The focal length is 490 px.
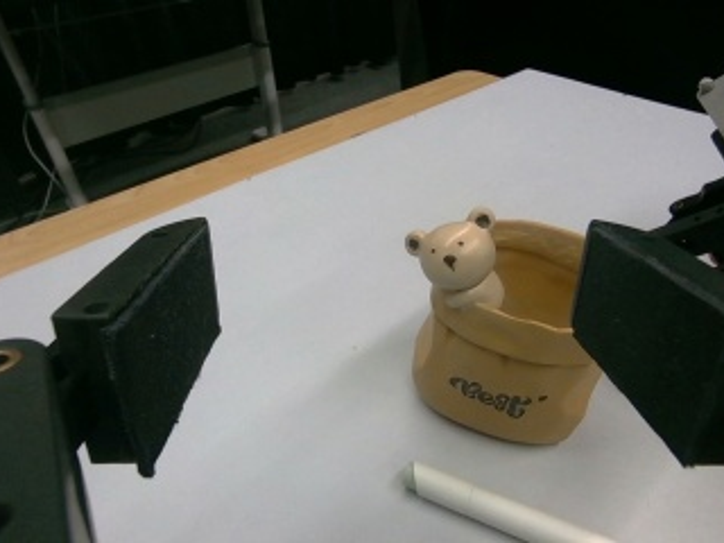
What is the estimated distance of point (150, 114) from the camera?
1627 millimetres

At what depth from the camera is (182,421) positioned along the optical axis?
242mm

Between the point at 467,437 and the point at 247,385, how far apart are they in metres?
0.11

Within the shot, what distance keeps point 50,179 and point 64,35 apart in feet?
1.65

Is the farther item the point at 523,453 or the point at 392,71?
the point at 392,71

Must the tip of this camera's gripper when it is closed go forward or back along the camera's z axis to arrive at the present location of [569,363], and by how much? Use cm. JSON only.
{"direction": "forward", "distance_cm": 7.1}

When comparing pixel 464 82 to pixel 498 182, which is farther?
pixel 464 82

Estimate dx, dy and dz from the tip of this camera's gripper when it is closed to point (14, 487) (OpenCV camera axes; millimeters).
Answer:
(-44, 20, -63)

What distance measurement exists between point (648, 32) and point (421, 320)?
33.71 inches

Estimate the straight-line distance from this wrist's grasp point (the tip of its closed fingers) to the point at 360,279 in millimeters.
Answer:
207

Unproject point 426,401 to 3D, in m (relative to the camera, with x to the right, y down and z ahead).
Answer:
(0.031, 0.062, 0.234)

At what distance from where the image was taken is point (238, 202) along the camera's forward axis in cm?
39.9

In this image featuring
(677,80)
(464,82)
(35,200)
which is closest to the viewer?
(464,82)

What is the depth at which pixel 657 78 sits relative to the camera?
867 millimetres

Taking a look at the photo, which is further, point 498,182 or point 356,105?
point 356,105

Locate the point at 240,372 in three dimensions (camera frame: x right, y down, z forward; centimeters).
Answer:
(-6.5, 5.4, 26.4)

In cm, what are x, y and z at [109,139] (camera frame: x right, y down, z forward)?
(-98.7, -51.8, 190.9)

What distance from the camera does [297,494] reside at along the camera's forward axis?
21.1 cm

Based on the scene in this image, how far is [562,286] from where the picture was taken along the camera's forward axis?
9.11 inches

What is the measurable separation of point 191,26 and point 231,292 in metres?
1.95

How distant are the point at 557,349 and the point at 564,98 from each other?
0.44m

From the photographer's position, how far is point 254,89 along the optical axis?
2147 millimetres

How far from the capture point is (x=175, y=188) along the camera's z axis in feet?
1.50

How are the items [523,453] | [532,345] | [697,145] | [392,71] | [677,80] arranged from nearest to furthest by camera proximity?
[532,345] < [523,453] < [697,145] < [677,80] < [392,71]

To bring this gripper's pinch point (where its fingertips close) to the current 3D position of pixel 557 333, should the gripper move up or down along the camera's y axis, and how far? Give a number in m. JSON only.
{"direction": "down", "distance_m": 0.020}

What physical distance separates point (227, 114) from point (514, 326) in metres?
2.21

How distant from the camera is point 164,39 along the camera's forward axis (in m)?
1.86
